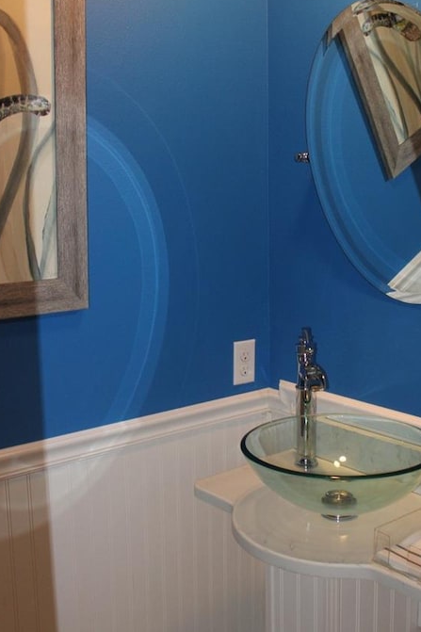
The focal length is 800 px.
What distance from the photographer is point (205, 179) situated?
1.95 meters

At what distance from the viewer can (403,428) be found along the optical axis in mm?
1772

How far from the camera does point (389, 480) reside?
4.95 ft

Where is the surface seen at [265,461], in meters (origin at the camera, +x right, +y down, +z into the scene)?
(0.11, 0.30, 1.67)

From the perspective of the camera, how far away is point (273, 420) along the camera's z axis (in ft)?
6.59

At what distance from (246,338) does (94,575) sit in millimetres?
686

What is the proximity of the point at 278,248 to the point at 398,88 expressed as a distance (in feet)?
1.81

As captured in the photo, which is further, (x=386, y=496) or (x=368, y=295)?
(x=368, y=295)

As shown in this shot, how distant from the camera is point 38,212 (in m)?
1.66

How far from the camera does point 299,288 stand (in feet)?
6.70

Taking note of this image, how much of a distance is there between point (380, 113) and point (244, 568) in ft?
4.08

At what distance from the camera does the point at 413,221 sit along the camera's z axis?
1701mm

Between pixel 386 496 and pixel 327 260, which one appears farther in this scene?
pixel 327 260

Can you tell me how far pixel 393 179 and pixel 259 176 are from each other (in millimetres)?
432

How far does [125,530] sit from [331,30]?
4.14 feet

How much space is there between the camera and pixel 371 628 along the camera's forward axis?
66.0 inches

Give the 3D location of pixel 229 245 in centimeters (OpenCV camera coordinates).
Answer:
(5, -18, 202)

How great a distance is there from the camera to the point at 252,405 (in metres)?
2.13

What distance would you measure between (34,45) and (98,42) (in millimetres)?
165

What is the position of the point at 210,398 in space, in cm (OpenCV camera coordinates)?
(0, 21, 205)
